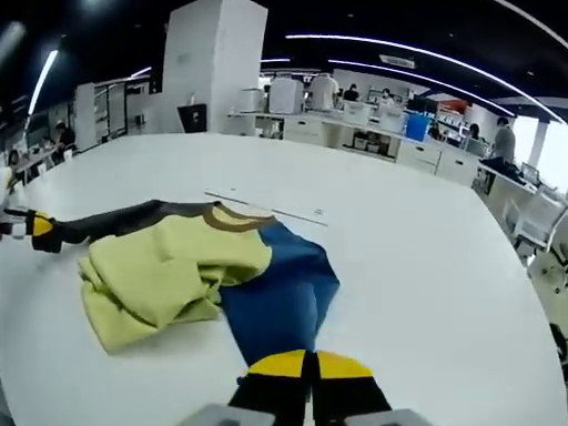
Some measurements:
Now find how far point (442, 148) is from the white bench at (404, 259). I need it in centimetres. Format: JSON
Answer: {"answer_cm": 220}
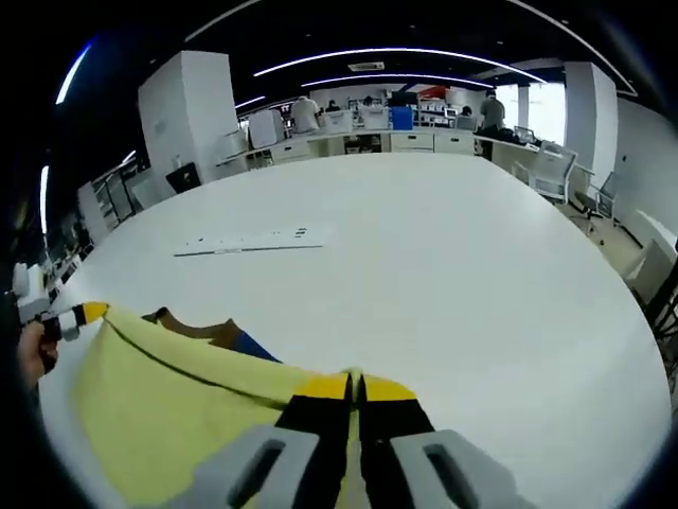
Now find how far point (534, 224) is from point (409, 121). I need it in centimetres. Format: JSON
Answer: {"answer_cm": 202}
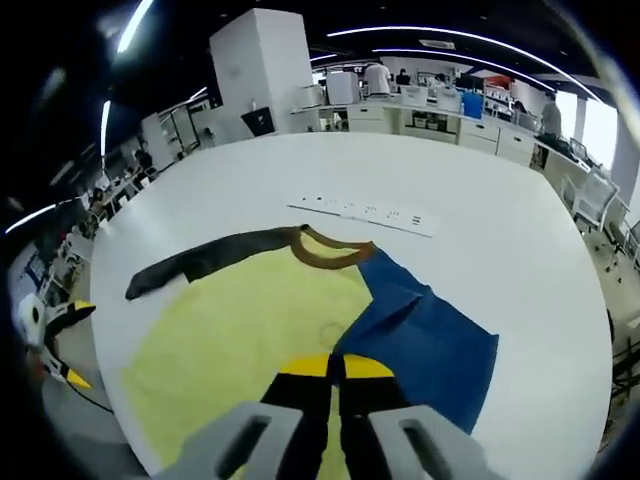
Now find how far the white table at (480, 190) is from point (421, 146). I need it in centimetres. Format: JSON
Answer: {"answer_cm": 33}
